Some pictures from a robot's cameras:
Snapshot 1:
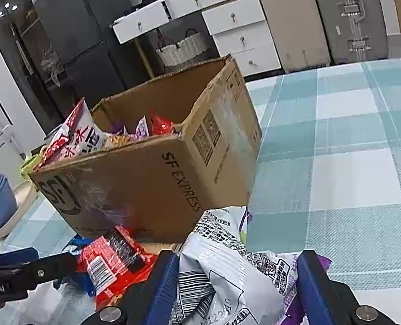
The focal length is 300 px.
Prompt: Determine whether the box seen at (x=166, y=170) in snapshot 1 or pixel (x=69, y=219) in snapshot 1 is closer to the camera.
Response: The box seen at (x=166, y=170) in snapshot 1.

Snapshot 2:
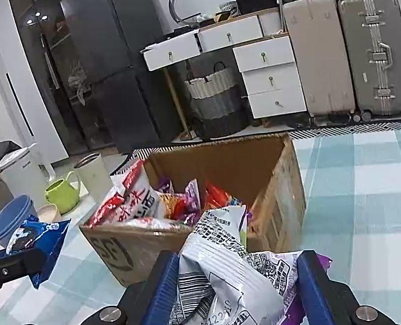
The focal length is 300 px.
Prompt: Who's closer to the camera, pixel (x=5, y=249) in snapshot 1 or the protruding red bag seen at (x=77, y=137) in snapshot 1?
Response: The protruding red bag seen at (x=77, y=137) in snapshot 1.

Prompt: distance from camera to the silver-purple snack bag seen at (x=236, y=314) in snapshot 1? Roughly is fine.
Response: ~9cm.

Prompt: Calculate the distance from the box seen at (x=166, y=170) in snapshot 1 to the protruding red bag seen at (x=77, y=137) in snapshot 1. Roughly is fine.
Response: ~14cm.

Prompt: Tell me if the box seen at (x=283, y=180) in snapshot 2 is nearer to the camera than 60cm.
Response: Yes.

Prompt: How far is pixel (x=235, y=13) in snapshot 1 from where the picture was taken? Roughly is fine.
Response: ~157cm.

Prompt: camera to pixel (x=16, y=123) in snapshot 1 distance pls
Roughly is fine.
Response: ~294cm.

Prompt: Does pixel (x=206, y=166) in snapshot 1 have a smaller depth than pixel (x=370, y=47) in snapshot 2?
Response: Yes.

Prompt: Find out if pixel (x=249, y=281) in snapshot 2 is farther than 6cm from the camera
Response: Yes.

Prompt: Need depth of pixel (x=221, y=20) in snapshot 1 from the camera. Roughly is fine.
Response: ~162cm.

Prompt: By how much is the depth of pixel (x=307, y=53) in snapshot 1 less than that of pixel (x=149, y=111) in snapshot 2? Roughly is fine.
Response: 64cm.

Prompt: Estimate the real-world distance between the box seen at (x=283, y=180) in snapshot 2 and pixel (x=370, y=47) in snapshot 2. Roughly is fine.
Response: ~152cm.

